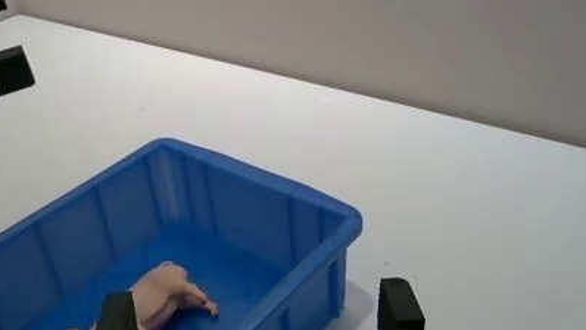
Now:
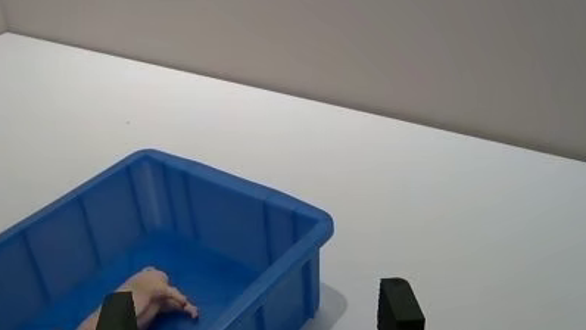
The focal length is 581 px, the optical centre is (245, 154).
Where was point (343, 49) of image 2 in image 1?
[368, 36]
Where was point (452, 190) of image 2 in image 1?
[483, 185]
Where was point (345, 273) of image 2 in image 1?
[371, 270]
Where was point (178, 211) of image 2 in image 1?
[198, 203]
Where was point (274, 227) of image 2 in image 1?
[299, 222]
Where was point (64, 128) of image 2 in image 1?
[79, 115]
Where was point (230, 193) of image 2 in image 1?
[252, 186]
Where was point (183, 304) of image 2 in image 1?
[202, 301]
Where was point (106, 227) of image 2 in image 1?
[123, 219]
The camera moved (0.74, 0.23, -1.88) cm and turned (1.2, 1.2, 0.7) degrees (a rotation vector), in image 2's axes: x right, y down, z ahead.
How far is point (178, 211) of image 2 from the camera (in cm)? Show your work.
In image 1: (198, 203)
Lens distortion: small
Corrected for the turn = (198, 203) rotated by (-1.2, -1.2, -0.7) degrees = (186, 216)
Parallax in x = 186 - 178 = 8 px, too small to triangulate
Depth ~ 44.6 cm
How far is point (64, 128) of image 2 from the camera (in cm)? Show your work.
In image 1: (79, 115)
Lens distortion: small
Corrected for the turn = (79, 115) rotated by (-1.2, -1.2, -0.7) degrees = (66, 129)
Parallax in x = 66 - 64 = 2 px, too small to triangulate
Depth ~ 64.5 cm
